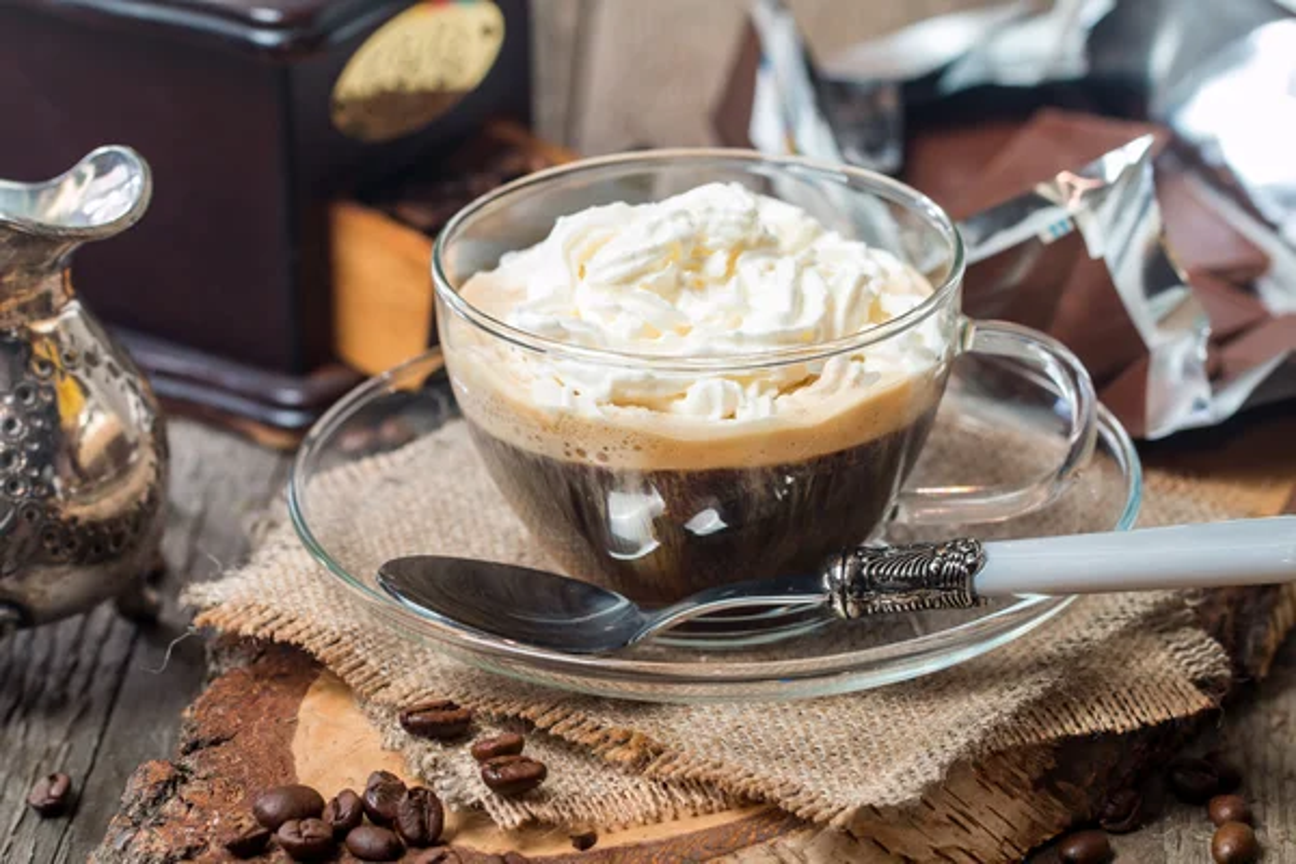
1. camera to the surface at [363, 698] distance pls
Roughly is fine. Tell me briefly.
Roughly 424mm from the viewpoint.
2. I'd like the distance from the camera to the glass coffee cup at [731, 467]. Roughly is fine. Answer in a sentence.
The glass coffee cup at [731, 467] sits about 410mm away.
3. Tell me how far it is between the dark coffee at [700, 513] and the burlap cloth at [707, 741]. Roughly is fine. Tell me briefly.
Just about 39mm.
